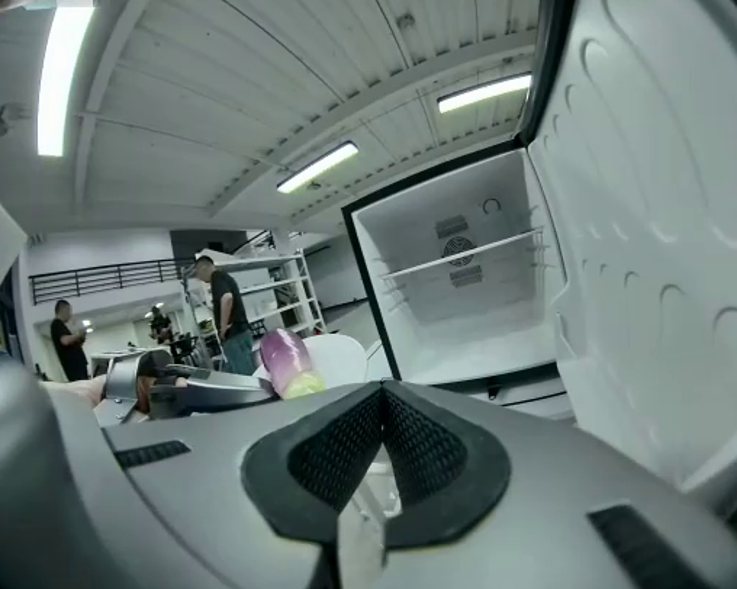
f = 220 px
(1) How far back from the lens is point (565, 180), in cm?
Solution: The camera is 19.7 centimetres from point (565, 180).
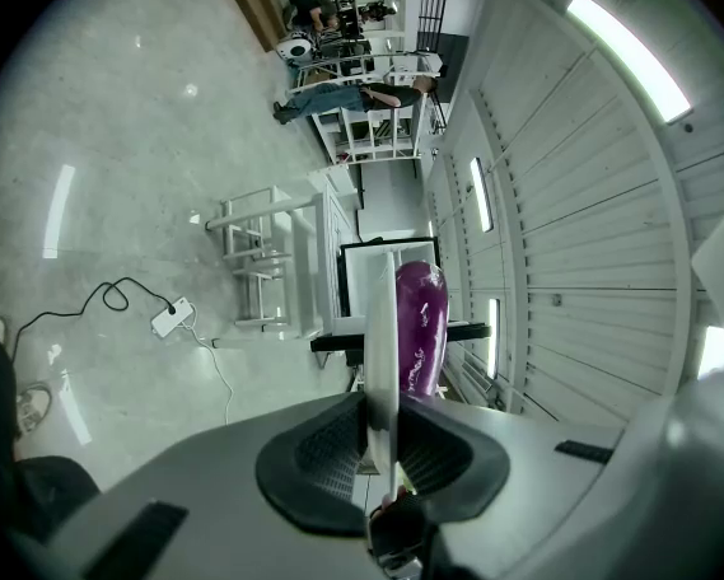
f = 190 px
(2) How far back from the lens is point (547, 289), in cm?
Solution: The camera is 168.8 centimetres from point (547, 289).
